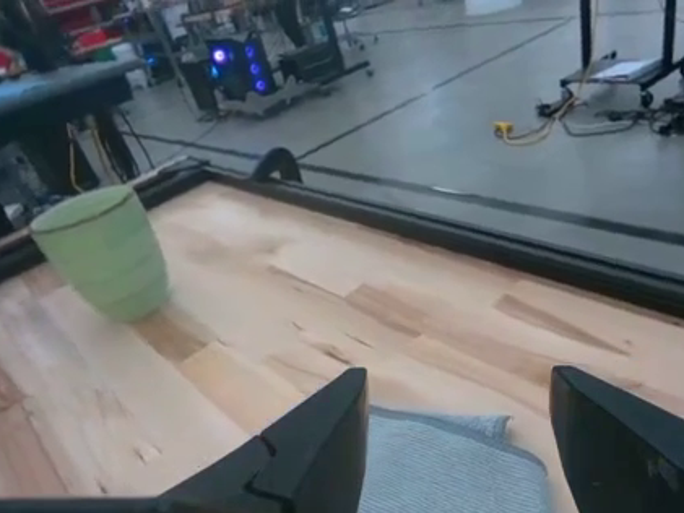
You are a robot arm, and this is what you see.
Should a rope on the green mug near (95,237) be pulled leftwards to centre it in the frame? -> No
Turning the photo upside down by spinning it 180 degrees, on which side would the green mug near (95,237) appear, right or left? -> Right
